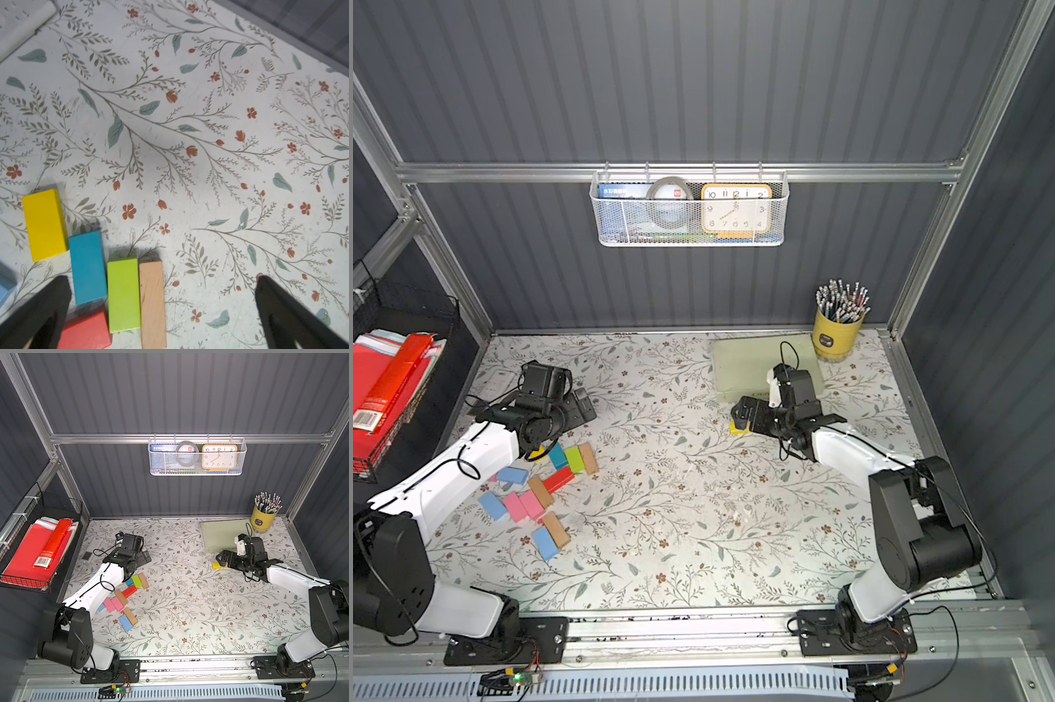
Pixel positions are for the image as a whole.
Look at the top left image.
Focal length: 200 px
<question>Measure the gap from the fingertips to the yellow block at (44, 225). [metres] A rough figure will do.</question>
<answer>Looks like 0.15 metres.</answer>
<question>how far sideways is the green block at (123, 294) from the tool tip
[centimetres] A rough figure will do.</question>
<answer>Roughly 4 centimetres to the left for the green block at (123, 294).</answer>
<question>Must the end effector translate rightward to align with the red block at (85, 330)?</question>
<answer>no</answer>
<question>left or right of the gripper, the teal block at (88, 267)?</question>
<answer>Left, no doubt.</answer>
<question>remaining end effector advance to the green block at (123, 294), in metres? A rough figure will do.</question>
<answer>Approx. 0.06 metres.</answer>
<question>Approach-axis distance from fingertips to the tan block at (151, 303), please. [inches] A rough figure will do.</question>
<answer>About 2 inches.</answer>
